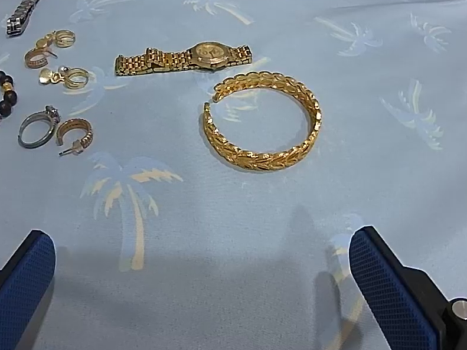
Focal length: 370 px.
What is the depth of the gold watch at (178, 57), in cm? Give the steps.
Real size ~ 7.8 cm
Edge pixels: (115, 62), (252, 53)
Apparent size = sqrt((252 - 115)**2 + (62 - 53)**2) = 137 px
Depth = focal length * real size / apparent size = 370 * 7.8 / 137 = 21.1 cm
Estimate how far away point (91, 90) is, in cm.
19.2
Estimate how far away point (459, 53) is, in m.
0.229
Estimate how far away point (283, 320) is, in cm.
11.3
